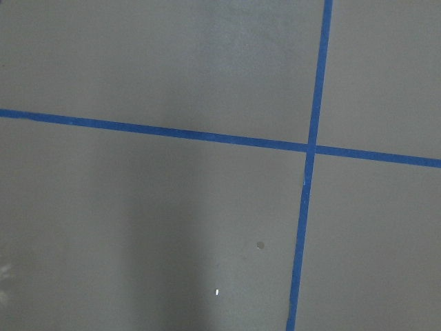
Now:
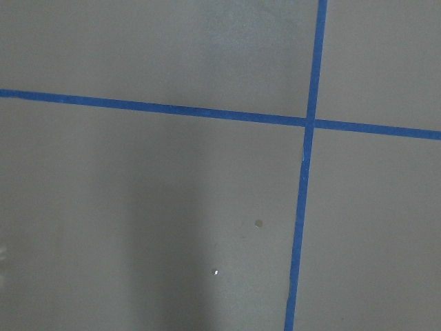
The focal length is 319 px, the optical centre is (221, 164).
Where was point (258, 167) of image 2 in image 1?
[261, 191]
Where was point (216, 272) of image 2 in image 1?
[218, 292]
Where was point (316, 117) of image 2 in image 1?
[317, 143]
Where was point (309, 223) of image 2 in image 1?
[309, 245]
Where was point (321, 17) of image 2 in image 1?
[323, 48]
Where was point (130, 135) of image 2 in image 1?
[137, 157]
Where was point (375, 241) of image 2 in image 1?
[373, 264]
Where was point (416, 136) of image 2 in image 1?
[412, 163]
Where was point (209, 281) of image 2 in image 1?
[211, 300]
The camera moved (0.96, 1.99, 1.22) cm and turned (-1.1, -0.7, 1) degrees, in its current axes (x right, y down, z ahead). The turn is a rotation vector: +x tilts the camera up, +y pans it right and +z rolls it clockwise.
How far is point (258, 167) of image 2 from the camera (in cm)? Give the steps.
Same point in image 1: (261, 191)
Lens distortion: small
With the camera's turn undone = (261, 191) rotated by (1.1, 0.7, -1) degrees = (265, 184)
Parallax in y = 184 − 167 = 17 px
Pixels from centre = 184 − 164 = 20 px
Depth = (focal length × move down − pixels from centre × move ahead) ÷ parallax = (319 × 1.99 − 20 × 1.22) ÷ 17 = (634.81 − 24.4) ÷ 17 = 610.41 ÷ 17 = 35.9 cm
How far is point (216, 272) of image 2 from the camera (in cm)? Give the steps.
Same point in image 1: (218, 292)
Lens distortion: small
With the camera's turn undone = (218, 292) rotated by (1.1, 0.7, -1) degrees = (224, 285)
Parallax in y = 285 − 272 = 13 px
Pixels from centre = 285 − 164 = 121 px
Depth = (focal length × move down − pixels from centre × move ahead) ÷ parallax = (319 × 1.99 − 121 × 1.22) ÷ 13 = (634.81 − 147.62) ÷ 13 = 487.19 ÷ 13 = 37.5 cm
